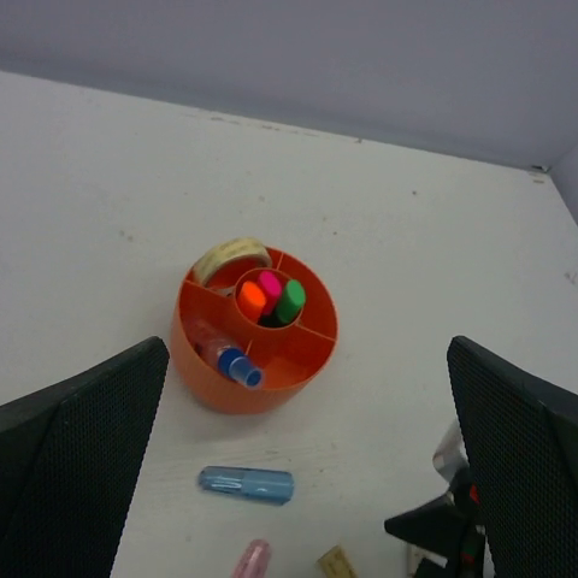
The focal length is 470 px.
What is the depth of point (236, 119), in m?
0.688
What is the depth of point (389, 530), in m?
0.358
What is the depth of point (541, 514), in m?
0.087
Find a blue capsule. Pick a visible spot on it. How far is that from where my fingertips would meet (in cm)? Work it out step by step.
Where the fingertips would meet: at (301, 370), depth ≈ 14.8 cm
Blue capsule: at (246, 484), depth ≈ 41.6 cm
Ahead = object depth − fingertip depth = 41.6 − 14.8 = 26.8 cm
Right of the fingertips ≈ -6.4 cm
Down from the fingertips ≈ 14.6 cm
Straight-line distance = √(ahead² + right² + down²) = √(26.8² + (-6.4)² + 14.6²) = 31.2 cm
